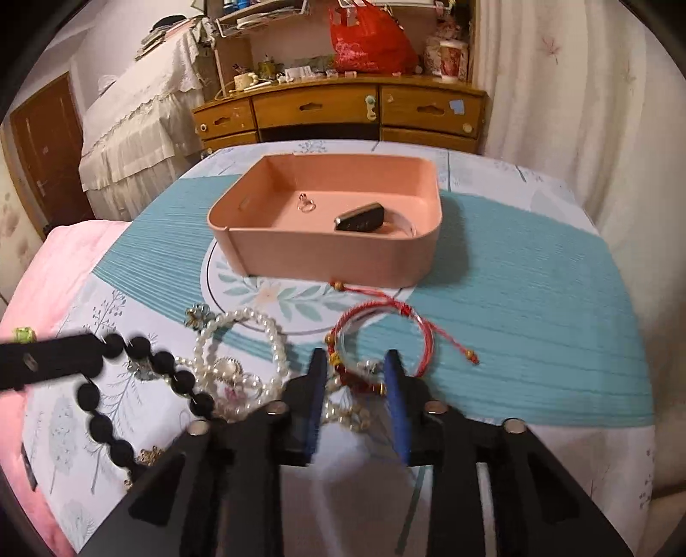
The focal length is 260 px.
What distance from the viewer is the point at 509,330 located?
0.523 ft

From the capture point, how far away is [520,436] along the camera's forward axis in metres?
0.058

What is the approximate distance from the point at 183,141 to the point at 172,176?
20.9 cm

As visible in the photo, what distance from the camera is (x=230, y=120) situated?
0.938 m

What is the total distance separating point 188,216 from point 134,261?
9.3cm

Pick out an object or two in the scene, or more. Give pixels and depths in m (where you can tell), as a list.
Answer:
- red cord bracelet (377, 339)
- pink plastic tray (326, 257): 0.174 m

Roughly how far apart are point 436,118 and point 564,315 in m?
0.863

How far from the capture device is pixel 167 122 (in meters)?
0.921

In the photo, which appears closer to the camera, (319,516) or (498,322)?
(319,516)

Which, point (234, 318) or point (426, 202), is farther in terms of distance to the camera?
point (426, 202)

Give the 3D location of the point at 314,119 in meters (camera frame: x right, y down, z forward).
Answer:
(-0.146, -0.684, 0.875)

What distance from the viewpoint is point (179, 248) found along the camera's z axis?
242 millimetres

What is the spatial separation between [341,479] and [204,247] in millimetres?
239

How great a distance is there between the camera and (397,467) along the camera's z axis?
11.4cm

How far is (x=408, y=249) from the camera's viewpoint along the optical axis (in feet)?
0.524

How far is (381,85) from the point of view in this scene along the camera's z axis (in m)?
0.713

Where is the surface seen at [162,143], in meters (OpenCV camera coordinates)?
(-1.017, -0.798, 0.971)

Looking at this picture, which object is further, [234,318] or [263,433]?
[234,318]
